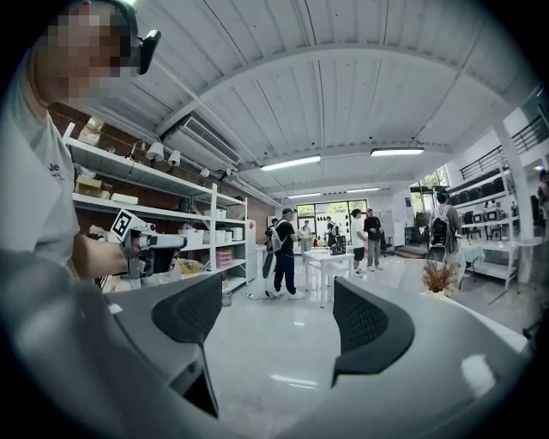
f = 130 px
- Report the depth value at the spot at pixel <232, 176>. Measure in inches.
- Around 115.5 in.
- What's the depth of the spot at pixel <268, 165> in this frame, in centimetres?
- Somewhere near 247.5 cm.
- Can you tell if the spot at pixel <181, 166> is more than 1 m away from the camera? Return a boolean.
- True
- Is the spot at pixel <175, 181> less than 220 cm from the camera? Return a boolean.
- True
